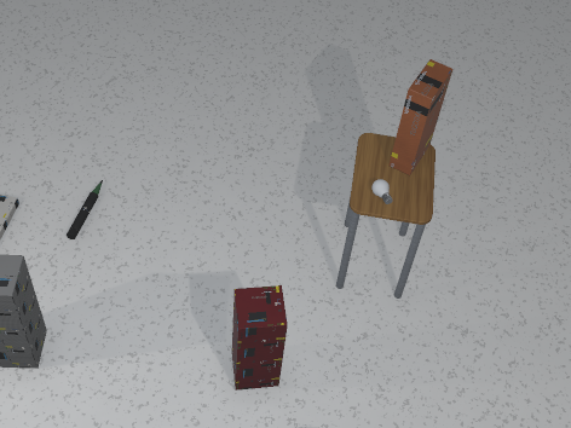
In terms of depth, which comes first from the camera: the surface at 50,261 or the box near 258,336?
That would be the box near 258,336.

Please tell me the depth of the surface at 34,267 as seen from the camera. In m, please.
I'd say 1.45 m.

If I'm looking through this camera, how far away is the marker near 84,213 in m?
About 1.51 m from the camera.

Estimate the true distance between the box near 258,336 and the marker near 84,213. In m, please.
About 0.50 m, straight-line.

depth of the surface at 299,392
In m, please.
About 1.34 m from the camera.

